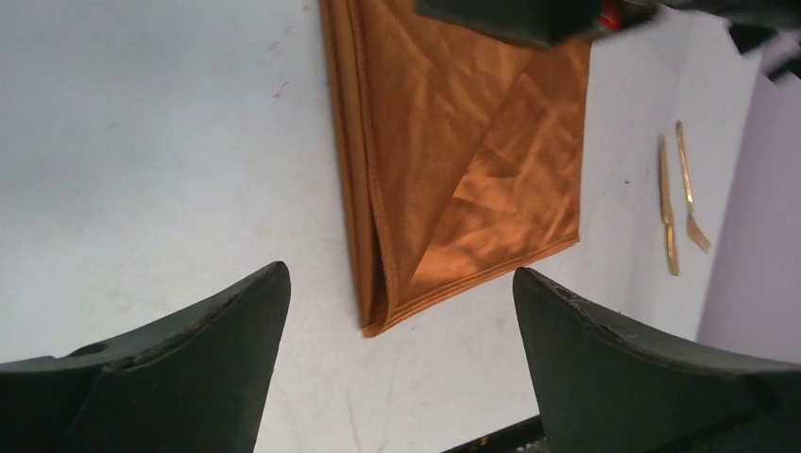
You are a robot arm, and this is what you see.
Q1. lateral delta fingertips to the cloth at (460, 104)
I need it in cm.
A1. right by 4.0

Q2. The cloth at (460, 104): still ahead of the fingertips after they advance 8 cm in the direction they face?
A2. yes

